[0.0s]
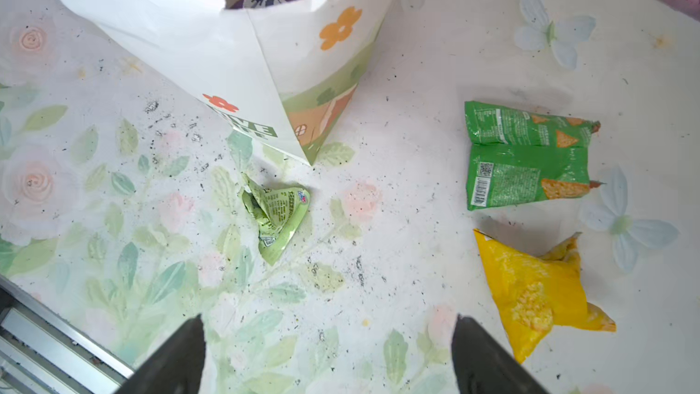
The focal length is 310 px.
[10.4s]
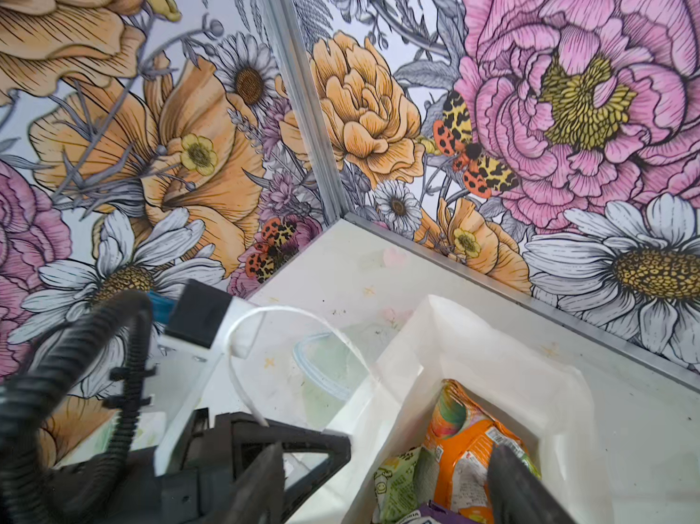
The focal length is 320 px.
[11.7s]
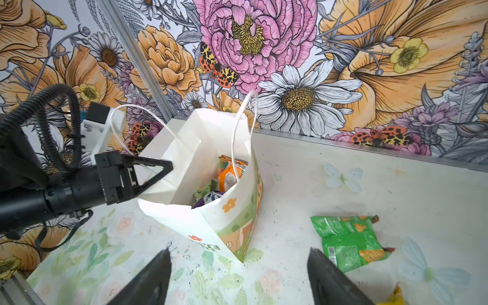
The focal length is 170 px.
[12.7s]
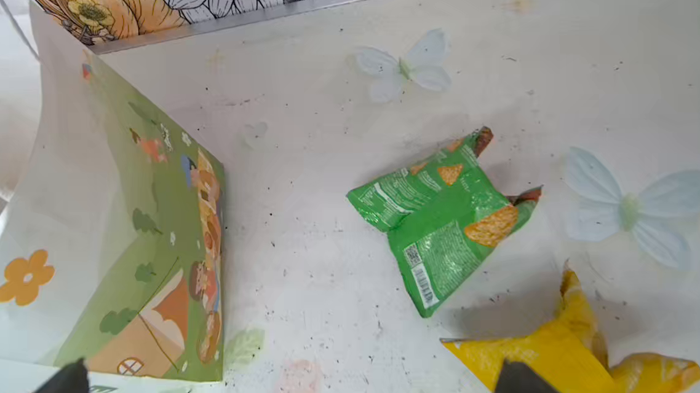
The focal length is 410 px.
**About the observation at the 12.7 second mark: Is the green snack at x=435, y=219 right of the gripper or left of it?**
Right, I think.

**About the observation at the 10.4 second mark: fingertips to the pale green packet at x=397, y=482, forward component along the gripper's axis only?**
Roughly 13cm ahead of the tips.

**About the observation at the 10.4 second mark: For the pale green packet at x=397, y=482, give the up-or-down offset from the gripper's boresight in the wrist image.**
Roughly 21cm down.

